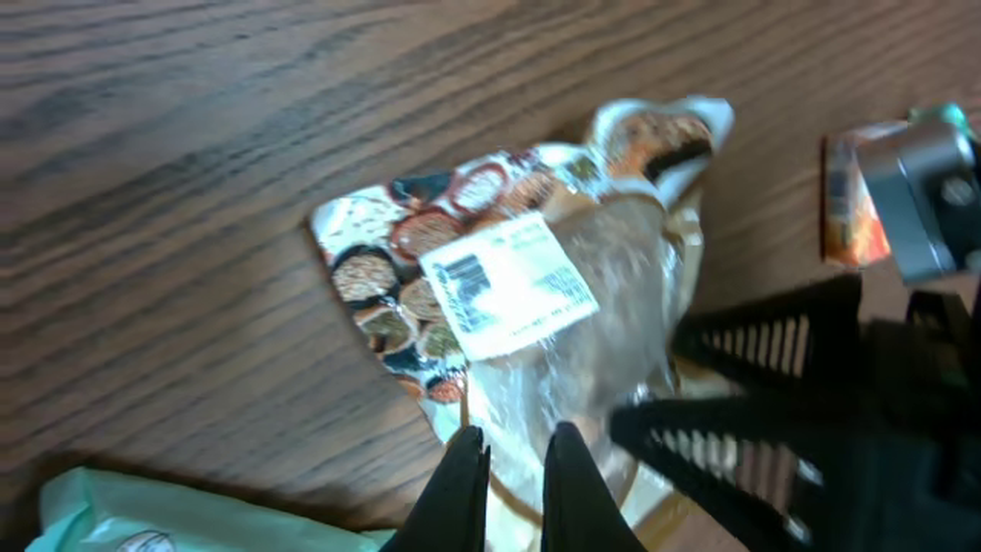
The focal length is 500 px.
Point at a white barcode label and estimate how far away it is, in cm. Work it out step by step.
Position in the image: (506, 287)
Opposite edges: (446, 316), (566, 256)
Span in pixels = √((566 − 446)² + (316 − 256)²) = 134 px
Physical span ≈ 4.7 cm
Depth = focal length × physical span ÷ span in pixels = 500 × 4.7 ÷ 134 = 17.5 cm
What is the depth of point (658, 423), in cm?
16.8
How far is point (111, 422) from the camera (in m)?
0.137
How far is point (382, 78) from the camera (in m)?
0.162
